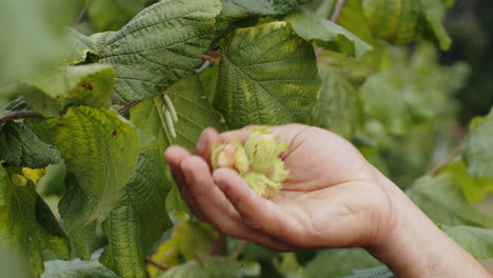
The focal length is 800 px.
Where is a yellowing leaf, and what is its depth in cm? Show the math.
Position in the image: (267, 77)
Edge pixels: (229, 126), (297, 36)
Size in pixels = √((297 − 229)² + (126 − 36)²) = 113 px
Real size ≈ 8.8 cm
Distance from the camera = focal length × real size / size in pixels = 800 × 8.8 / 113 = 62.3 cm
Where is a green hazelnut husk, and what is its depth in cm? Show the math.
Position in the image: (255, 161)
Edge pixels: (218, 145), (289, 176)
Size in pixels = √((289 − 218)² + (176 − 145)²) = 77 px
Real size ≈ 5.1 cm
Distance from the camera = focal length × real size / size in pixels = 800 × 5.1 / 77 = 53.0 cm
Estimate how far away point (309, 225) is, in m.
0.496
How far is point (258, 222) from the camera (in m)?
0.486
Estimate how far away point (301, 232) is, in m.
0.493
